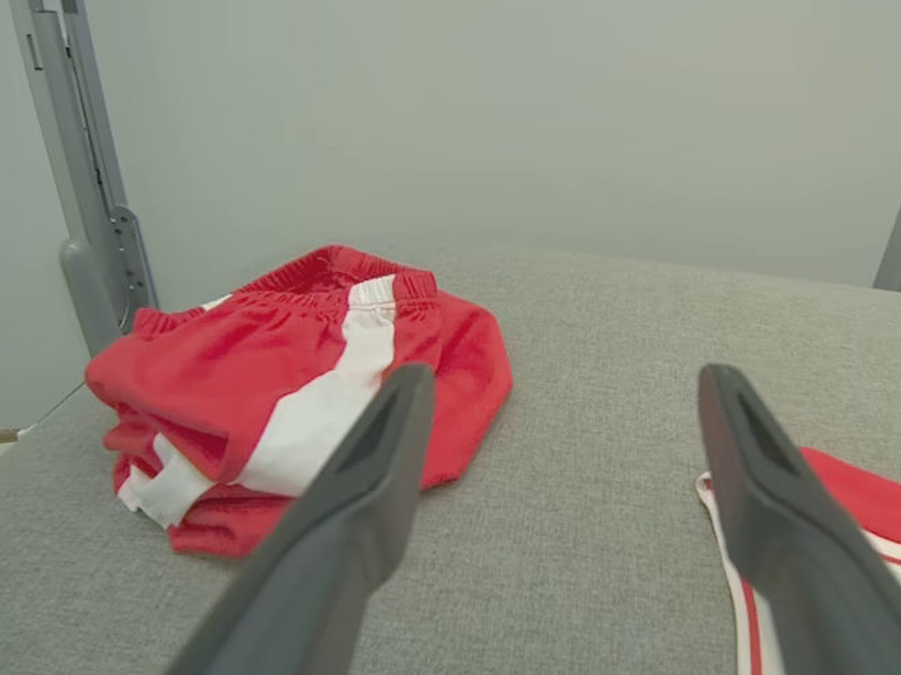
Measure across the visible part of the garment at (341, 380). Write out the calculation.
True span ~ 18.7 cm
Edges: (118, 457), (498, 327)
Span in pixels = sqrt((498 - 118)**2 + (457 - 327)**2) = 402 px
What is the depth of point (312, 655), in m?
0.066
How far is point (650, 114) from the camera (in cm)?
73.9
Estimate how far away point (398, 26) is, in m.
0.720
